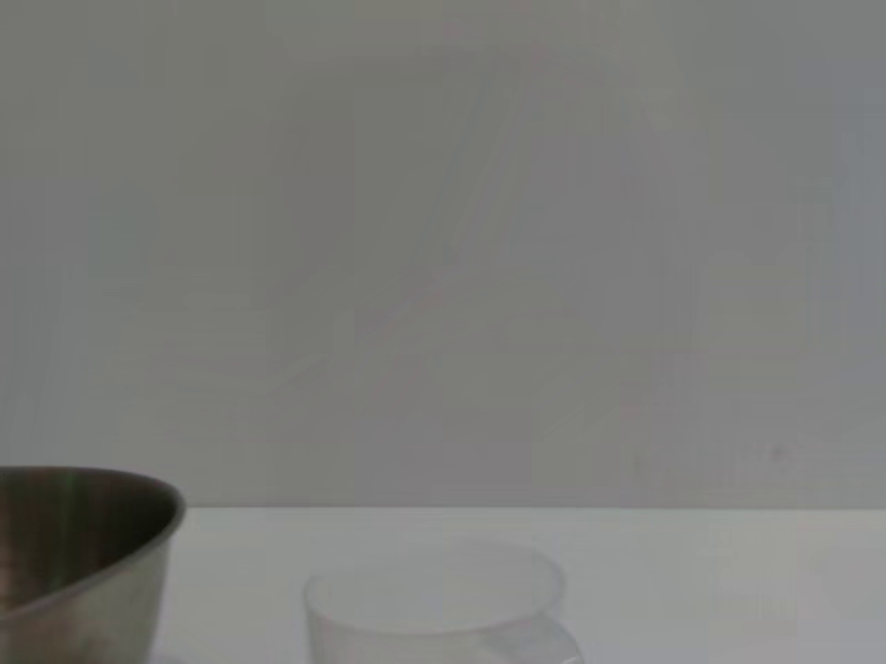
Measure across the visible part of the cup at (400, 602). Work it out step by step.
Actual span ≈ 12.9 cm
Edges: (305, 602), (558, 602)
Span in pixels = 558 − 305 = 253 px
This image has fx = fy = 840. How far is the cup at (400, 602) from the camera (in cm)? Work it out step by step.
Distance from the camera = focal length × actual span ÷ span in pixels = 840 × 12.9 ÷ 253 = 42.8 cm
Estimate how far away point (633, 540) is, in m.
0.510
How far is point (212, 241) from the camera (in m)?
0.557
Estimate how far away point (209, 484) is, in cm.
58.6
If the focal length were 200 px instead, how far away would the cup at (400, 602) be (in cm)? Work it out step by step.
Distance from the camera = focal length × actual span ÷ span in pixels = 200 × 12.9 ÷ 253 = 10.2 cm
